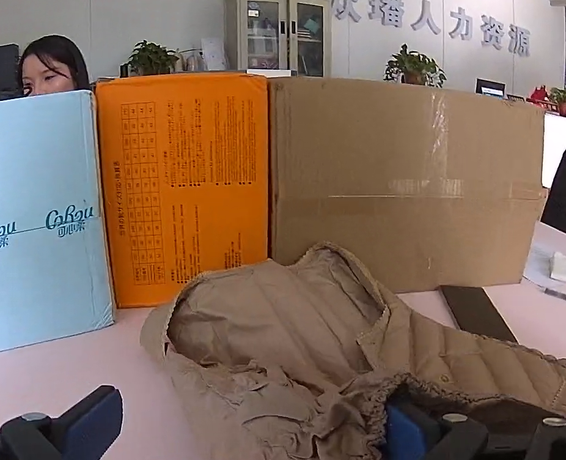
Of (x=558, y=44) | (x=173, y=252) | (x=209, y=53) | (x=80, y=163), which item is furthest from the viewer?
(x=558, y=44)

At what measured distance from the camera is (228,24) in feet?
12.588

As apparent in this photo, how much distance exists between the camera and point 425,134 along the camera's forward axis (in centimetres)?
54.5

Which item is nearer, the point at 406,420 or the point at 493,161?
the point at 406,420

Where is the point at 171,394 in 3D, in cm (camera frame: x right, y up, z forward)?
(-10.6, -15.7, 41.0)

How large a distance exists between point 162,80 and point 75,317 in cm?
28.2

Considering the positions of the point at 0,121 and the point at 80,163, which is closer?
the point at 0,121

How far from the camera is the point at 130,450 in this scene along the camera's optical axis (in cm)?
33.6

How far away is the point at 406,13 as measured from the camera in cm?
457.4

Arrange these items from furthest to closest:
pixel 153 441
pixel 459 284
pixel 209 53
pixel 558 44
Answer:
pixel 558 44, pixel 209 53, pixel 459 284, pixel 153 441

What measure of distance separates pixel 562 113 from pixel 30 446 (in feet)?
16.012

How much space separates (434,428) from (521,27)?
21.672 ft

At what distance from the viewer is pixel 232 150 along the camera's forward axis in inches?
20.42

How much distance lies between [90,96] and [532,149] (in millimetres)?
579

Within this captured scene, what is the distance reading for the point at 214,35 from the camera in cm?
395.9

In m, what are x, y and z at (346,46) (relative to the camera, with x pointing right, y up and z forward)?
(0.671, 1.888, 4.431)

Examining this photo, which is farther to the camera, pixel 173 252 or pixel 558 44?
pixel 558 44

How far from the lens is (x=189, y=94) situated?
0.492 metres

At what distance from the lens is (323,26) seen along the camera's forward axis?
3930mm

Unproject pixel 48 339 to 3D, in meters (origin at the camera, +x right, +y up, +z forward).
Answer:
(-0.260, -0.118, 0.452)

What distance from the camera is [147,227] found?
52.4 centimetres

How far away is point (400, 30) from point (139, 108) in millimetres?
4838

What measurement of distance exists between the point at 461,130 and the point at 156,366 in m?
0.467
